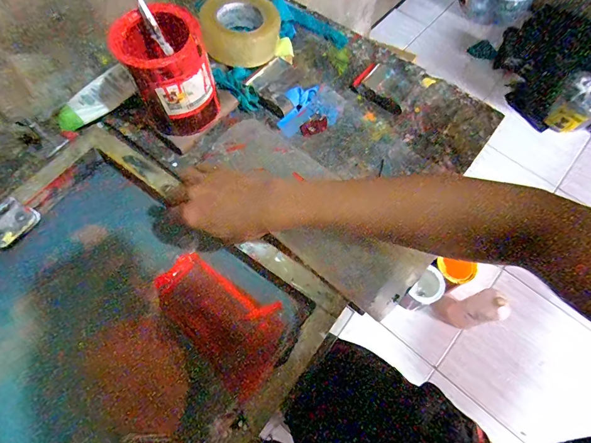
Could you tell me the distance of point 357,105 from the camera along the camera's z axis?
1.982 feet

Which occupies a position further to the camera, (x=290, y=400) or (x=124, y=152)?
(x=124, y=152)

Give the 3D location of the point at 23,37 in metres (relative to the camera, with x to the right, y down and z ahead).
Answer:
(-0.379, -0.256, 0.499)

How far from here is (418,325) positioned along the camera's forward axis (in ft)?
3.69

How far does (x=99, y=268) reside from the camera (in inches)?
19.57

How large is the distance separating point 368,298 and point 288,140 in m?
0.29

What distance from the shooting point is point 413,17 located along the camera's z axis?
5.374 ft

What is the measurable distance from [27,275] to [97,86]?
322 millimetres

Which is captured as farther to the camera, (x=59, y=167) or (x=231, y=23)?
(x=231, y=23)

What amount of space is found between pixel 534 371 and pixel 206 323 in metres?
1.02

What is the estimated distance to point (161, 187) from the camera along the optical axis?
0.50m

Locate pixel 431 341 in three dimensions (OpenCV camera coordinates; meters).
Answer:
(0.424, 0.373, 1.116)

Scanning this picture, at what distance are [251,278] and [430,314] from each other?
2.664 feet

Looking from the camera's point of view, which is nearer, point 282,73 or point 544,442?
point 282,73

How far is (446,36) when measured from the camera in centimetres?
161.0

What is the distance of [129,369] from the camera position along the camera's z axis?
0.44 metres

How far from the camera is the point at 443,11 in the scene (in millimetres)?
1668

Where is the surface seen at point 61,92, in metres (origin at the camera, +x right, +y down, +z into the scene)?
(-0.376, -0.207, 0.576)

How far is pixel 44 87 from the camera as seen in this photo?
21.83 inches

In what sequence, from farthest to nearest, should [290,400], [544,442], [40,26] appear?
[544,442] → [40,26] → [290,400]

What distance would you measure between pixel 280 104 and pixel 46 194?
0.37 metres

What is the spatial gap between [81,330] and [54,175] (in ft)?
0.74

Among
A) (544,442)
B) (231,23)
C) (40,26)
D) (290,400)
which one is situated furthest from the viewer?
(544,442)
